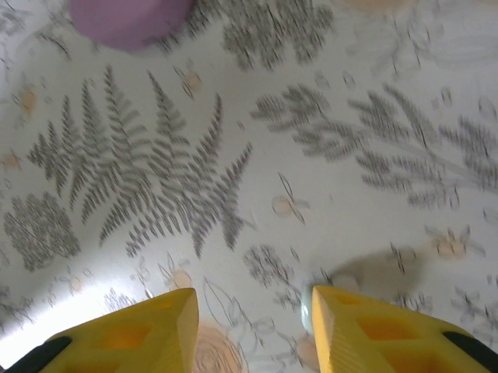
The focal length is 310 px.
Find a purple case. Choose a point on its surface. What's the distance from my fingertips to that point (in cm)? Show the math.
Where the fingertips would meet: pixel (255, 301), depth ≈ 9.3 cm
Purple case: pixel (127, 25), depth ≈ 13.0 cm
Forward = object depth − fingertip depth = 13.0 − 9.3 = 3.7 cm
Right of the fingertips ≈ -5.5 cm
Down from the fingertips ≈ -10.5 cm
Distance = √(forward² + right² + down²) = √(3.7² + (-5.5)² + (-10.5)²) = 12.4 cm
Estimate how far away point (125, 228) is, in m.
0.17
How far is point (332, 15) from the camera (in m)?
0.12
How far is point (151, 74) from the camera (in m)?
0.16
